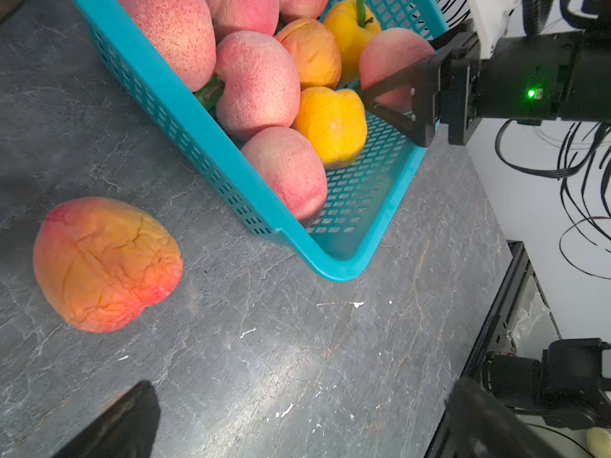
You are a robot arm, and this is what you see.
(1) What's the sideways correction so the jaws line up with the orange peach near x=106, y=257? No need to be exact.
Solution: Left 4 inches.
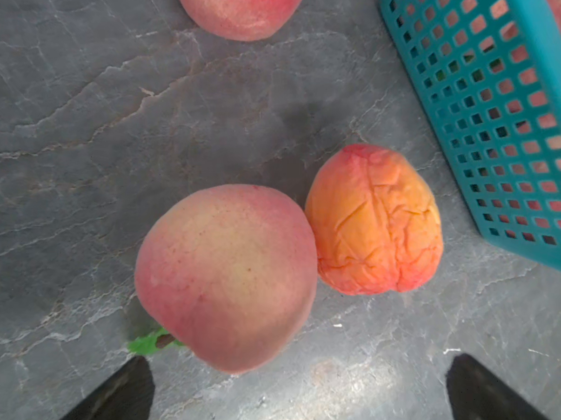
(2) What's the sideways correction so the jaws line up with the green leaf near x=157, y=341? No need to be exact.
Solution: Left 2 inches.
